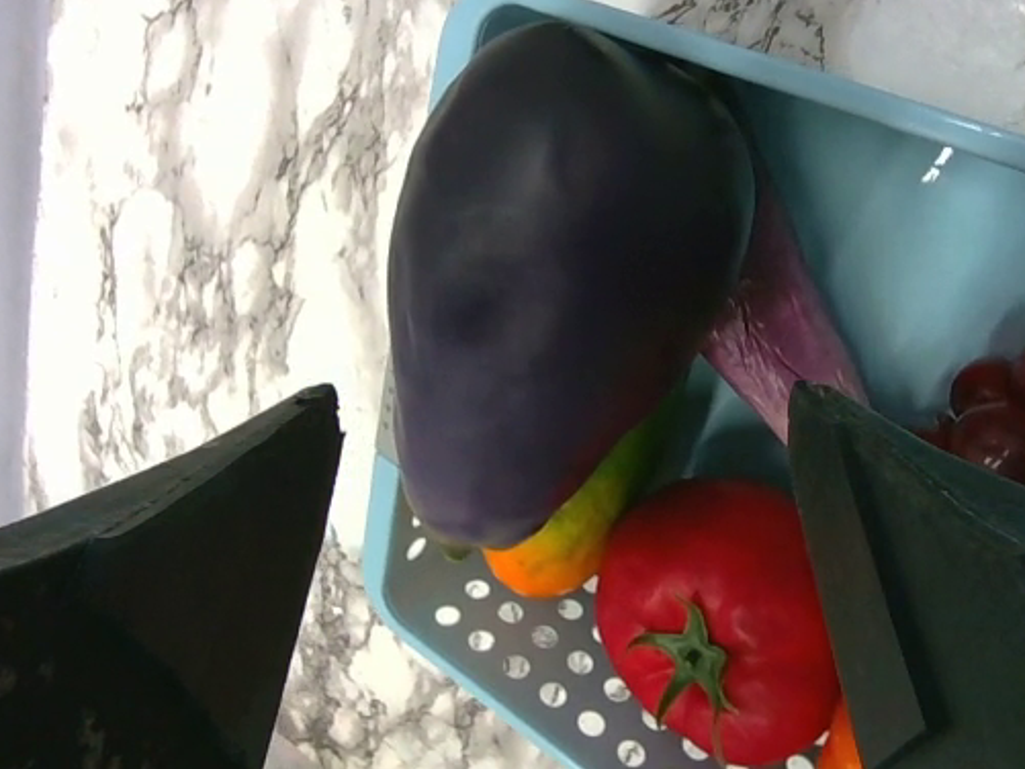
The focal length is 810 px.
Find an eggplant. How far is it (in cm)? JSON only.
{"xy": [573, 221], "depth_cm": 14.8}
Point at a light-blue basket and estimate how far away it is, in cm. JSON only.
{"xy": [958, 238], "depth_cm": 22.0}
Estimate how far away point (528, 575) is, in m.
0.256
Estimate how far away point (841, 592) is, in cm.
12.1
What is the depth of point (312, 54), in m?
0.336
